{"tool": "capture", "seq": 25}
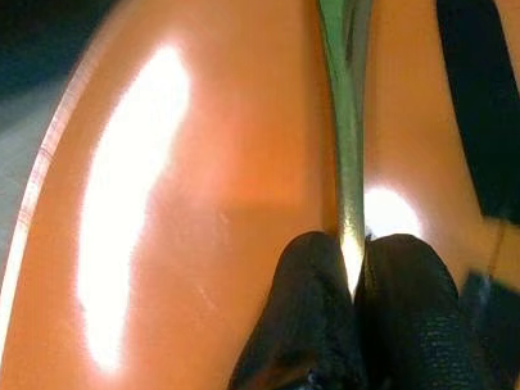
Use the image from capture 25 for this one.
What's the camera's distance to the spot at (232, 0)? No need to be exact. around 116 mm
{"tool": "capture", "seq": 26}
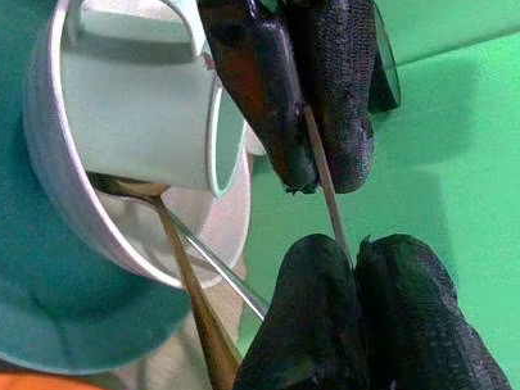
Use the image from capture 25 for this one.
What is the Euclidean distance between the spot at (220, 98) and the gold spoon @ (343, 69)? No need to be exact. around 27 mm
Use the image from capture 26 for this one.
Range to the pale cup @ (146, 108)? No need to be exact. around 220 mm
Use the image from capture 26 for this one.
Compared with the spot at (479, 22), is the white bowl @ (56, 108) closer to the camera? yep
